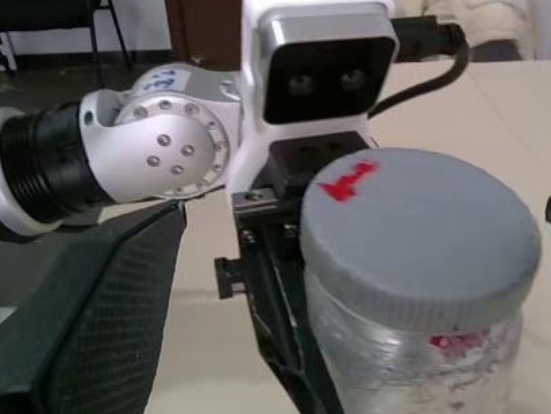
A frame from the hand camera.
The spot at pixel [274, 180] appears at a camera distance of 7.2 inches.
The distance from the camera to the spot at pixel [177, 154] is 9.8 inches.
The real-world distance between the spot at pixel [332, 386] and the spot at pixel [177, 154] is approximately 6.0 inches.
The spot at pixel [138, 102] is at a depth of 9.6 inches.
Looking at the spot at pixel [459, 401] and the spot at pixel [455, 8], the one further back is the spot at pixel [455, 8].
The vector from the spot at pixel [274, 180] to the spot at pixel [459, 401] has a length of 3.8 inches.
